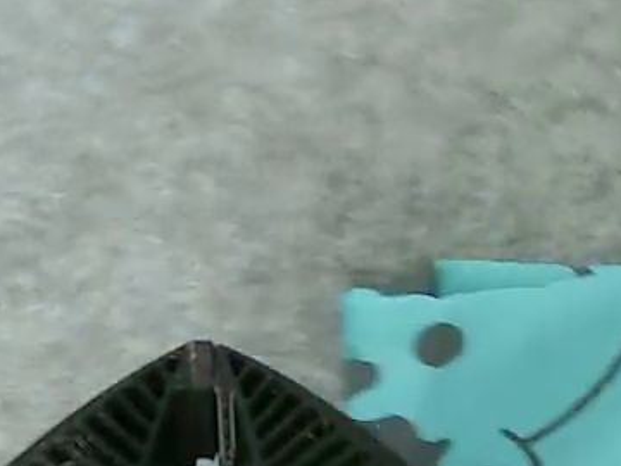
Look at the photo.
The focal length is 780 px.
Query: From this vantage point, how far off is the point at (399, 202) in mm? No need to be exact. Answer in JSON.
Result: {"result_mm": 183}
Query: For this image, determine the depth of the point at (250, 78). Measure in mm. No need to be exact. Answer in JSON.
Result: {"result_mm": 175}
Query: Depth to the point at (59, 396), please. Measure in mm. No need to be exact. Answer in JSON.
Result: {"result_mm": 168}
